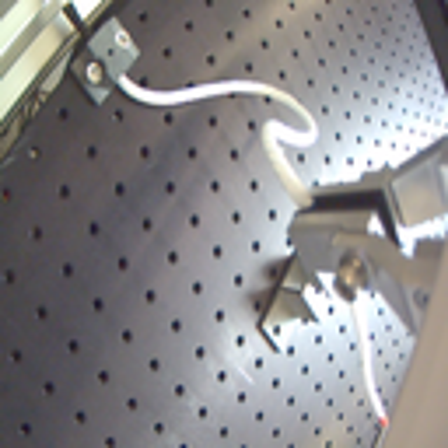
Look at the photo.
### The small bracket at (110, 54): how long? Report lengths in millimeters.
approximately 35 millimetres

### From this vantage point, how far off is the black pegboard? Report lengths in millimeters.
approximately 221 millimetres

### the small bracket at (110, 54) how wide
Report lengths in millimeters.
approximately 23 millimetres

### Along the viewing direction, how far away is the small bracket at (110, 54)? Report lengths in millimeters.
approximately 200 millimetres

